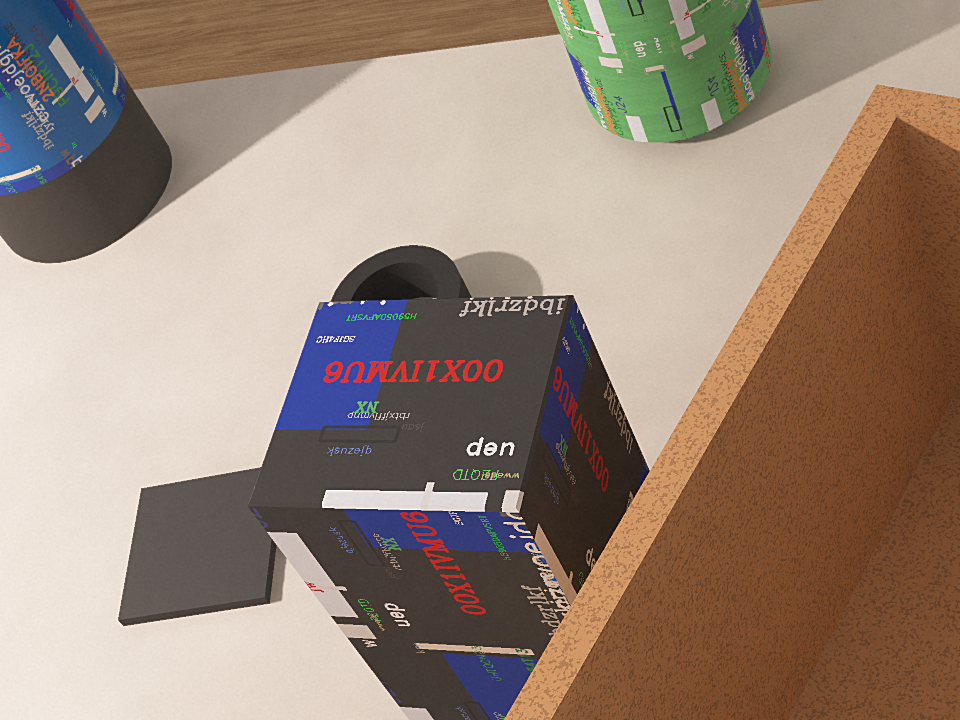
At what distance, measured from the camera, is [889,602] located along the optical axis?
0.483 metres

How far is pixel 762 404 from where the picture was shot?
1.337 ft

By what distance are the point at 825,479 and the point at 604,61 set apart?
199 mm

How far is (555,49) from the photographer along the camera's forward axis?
675 millimetres

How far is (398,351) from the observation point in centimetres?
43.6

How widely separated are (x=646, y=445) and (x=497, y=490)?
15.4cm

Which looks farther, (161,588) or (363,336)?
(161,588)

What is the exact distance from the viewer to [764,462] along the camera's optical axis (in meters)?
0.417

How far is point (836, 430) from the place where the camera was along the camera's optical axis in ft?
1.473

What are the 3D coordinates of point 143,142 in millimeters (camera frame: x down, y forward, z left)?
(-84, 684, 131)

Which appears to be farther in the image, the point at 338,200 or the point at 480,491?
the point at 338,200

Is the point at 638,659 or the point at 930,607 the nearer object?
the point at 638,659

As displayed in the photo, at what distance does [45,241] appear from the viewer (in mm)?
681

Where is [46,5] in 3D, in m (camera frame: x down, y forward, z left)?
(-0.126, 0.628, 0.154)

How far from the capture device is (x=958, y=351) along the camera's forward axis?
0.497 meters

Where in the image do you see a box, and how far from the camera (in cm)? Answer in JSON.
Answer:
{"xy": [448, 487], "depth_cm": 40.5}

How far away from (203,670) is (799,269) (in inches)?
9.47

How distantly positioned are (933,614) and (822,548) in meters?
0.041
